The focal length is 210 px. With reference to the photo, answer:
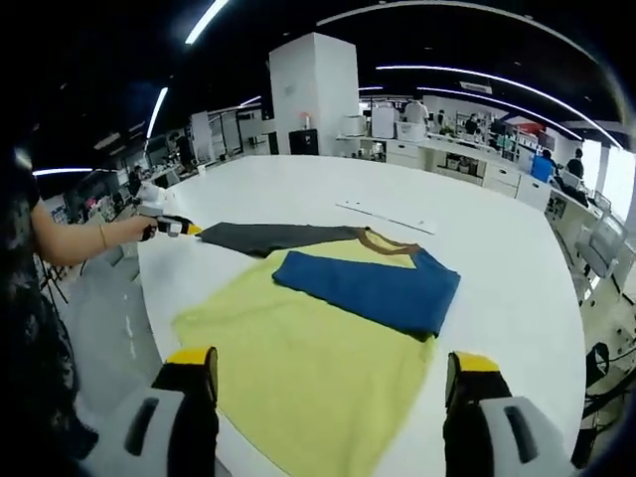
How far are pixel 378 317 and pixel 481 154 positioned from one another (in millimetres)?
2727

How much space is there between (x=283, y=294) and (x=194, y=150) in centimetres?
624.5

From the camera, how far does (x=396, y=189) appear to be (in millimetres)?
706

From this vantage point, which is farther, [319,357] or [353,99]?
[353,99]

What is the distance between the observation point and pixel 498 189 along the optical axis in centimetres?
155.3

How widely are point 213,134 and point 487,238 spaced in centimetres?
667.7

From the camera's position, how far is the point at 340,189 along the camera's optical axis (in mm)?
726

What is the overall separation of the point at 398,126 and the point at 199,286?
8.008 ft

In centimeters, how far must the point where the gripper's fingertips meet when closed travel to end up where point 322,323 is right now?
16.7

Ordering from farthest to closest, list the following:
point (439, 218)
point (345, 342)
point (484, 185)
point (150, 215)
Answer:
point (484, 185), point (439, 218), point (150, 215), point (345, 342)

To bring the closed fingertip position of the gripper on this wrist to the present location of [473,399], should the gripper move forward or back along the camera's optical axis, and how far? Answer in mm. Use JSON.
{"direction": "back", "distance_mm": 75}

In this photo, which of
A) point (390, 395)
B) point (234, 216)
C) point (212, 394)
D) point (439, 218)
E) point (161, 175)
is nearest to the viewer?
point (212, 394)

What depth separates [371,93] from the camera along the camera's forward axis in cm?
527.8

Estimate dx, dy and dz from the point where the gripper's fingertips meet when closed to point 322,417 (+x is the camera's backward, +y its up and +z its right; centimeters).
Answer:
(-5.2, -12.3, -1.8)

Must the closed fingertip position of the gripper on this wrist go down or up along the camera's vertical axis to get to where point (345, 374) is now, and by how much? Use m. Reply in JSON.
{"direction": "down", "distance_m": 0.088}

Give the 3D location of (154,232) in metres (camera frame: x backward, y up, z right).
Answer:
(-0.365, 0.055, -0.410)

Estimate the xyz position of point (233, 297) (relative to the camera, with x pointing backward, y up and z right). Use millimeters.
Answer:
(-336, -74, -168)

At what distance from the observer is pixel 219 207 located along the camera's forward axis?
2.328 feet

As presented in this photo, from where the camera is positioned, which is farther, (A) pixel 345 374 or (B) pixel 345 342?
(B) pixel 345 342

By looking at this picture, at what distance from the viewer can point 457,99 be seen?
4224 mm

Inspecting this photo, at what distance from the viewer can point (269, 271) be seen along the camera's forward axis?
1.259 feet

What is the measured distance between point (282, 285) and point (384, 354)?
0.203 meters

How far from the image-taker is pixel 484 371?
0.068 m

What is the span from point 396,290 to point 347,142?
3.002 m

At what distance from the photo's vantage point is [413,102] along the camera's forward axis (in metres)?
3.177

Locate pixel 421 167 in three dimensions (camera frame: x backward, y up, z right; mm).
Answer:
(-2177, 1052, 1112)

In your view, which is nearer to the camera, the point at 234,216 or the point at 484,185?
the point at 234,216
